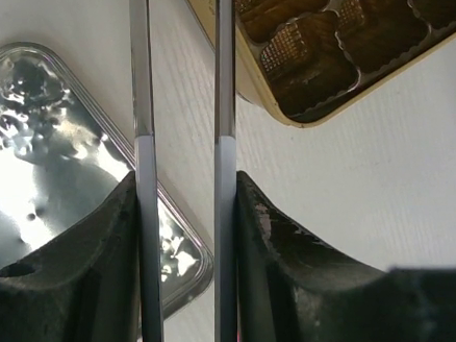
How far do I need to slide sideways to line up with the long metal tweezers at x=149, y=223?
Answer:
1.0 cm left
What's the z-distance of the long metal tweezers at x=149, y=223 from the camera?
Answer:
About 11.2 cm
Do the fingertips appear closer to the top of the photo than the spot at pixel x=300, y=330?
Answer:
Yes
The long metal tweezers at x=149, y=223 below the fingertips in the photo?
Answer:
Yes
